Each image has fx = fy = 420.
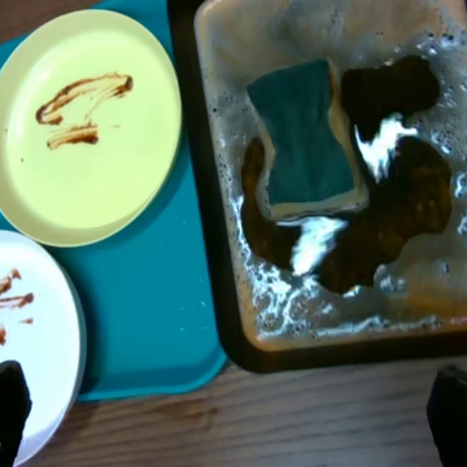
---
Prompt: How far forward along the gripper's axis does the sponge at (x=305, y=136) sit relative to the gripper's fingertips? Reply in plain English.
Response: Along the gripper's pointing direction, the sponge at (x=305, y=136) lies ahead of the fingertips by 18.8 centimeters.

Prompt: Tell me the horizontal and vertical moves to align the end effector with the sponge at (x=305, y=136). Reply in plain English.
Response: To aim the arm at the sponge at (x=305, y=136), jog it 4.8 centimeters to the right and 1.7 centimeters up.

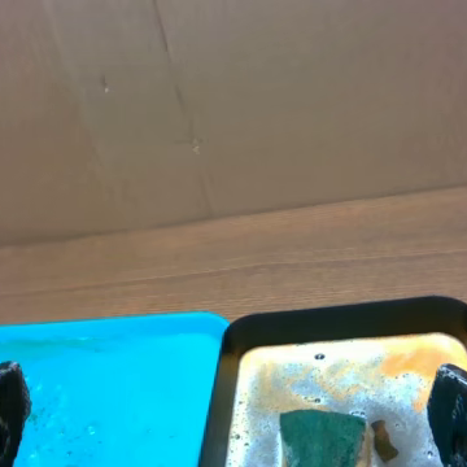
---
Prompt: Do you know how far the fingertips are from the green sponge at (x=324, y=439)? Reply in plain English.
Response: From the end effector fingertips to the green sponge at (x=324, y=439) it is 18.5 centimeters.

